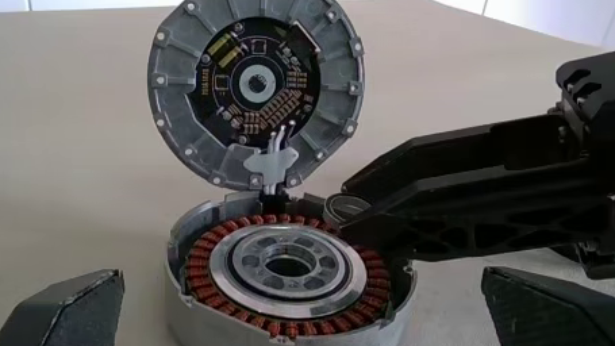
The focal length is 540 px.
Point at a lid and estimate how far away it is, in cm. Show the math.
Location: (258, 66)
Endpoints: (178, 157), (334, 1)
Size in the image = √((334 - 178)² + (157 - 1)²) = 221 px
Real size ≈ 7.9 cm
Distance from the camera = focal length × real size / size in the image = 540 × 7.9 / 221 = 19.3 cm
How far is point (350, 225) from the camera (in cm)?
19.2
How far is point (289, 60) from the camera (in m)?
0.196
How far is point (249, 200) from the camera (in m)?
0.213
